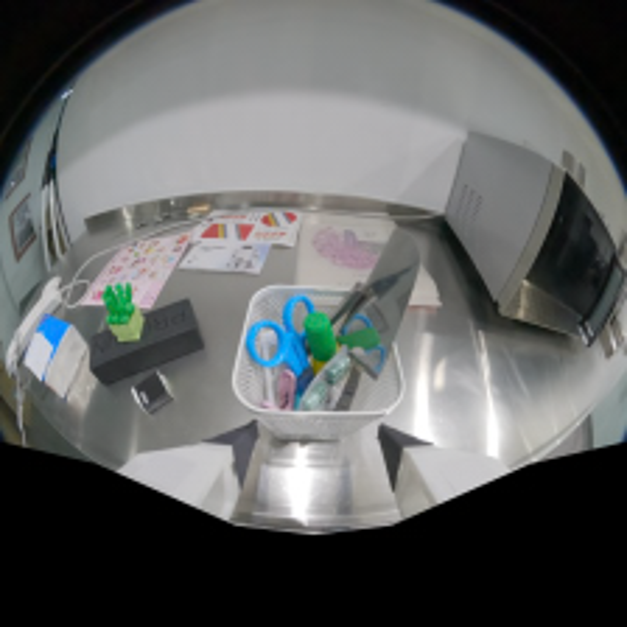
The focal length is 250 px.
**Question:** Not the pixel distance, the real one: how far is the black box at x=146, y=340 from the green toy at x=124, y=309, in mm? Format: JSON
**Answer:** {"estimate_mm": 45}

**Question:** Let me know the depth of the green toy at x=124, y=309. [mm] Format: JSON
**Answer:** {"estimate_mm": 197}

**Question:** How far from the camera would you say the black box at x=146, y=340 is, in mm? Format: JSON
**Answer:** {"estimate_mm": 226}

**Question:** Could you estimate how far pixel x=482, y=289 is from the camera, in mm? Format: JSON
**Answer:** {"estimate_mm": 394}

**Question:** Tell me whether the steel table at x=477, y=398 is closer to the camera than pixel x=244, y=359. Format: JSON
**Answer:** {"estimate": false}

**Question:** How far is the steel table at x=477, y=398 from pixel x=342, y=407, in mm? Format: JSON
**Answer:** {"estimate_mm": 191}

**Question:** Which has the lower depth value, pixel x=267, y=370 or pixel x=295, y=449? Format: JSON
**Answer:** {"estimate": "pixel x=267, y=370"}

